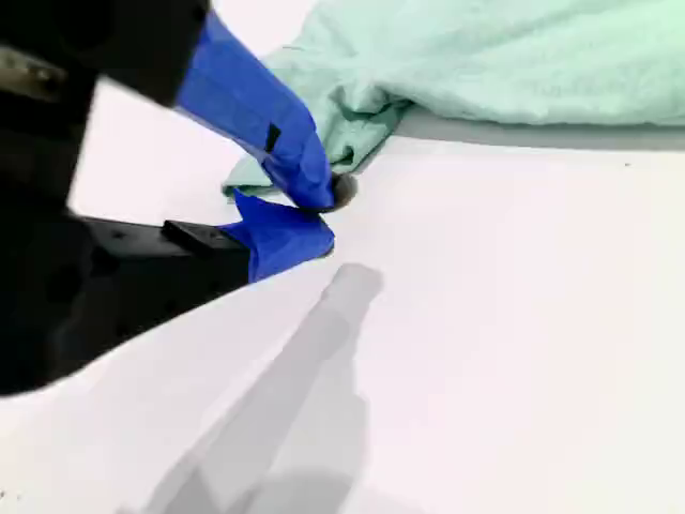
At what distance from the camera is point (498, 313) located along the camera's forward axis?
96mm

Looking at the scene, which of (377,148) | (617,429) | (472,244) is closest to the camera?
(617,429)

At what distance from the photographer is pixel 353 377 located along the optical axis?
107 millimetres

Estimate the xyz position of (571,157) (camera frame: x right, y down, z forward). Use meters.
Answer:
(0.059, -0.027, 0.109)

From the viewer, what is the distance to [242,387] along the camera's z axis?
0.126 metres

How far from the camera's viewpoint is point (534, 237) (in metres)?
0.102

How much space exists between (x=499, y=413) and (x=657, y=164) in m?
0.067

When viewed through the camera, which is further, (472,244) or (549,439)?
(472,244)

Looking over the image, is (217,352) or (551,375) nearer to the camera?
(551,375)

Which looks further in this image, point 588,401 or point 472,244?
point 472,244

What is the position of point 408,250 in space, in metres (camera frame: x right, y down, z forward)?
(0.018, -0.004, 0.121)

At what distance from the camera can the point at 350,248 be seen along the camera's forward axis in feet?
0.438

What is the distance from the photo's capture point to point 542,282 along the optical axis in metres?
0.094

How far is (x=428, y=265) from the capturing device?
0.114m

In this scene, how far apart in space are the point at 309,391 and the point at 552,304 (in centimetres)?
6.3

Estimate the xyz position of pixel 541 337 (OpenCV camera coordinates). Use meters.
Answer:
(0.041, 0.016, 0.088)

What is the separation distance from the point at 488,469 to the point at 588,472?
0.056ft

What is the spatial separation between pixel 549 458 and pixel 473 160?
0.279 ft

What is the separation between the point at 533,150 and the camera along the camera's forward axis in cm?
11.8

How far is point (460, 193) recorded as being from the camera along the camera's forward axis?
123 millimetres

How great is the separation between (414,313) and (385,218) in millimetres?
37

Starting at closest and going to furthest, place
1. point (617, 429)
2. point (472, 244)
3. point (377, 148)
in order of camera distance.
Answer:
point (617, 429), point (472, 244), point (377, 148)
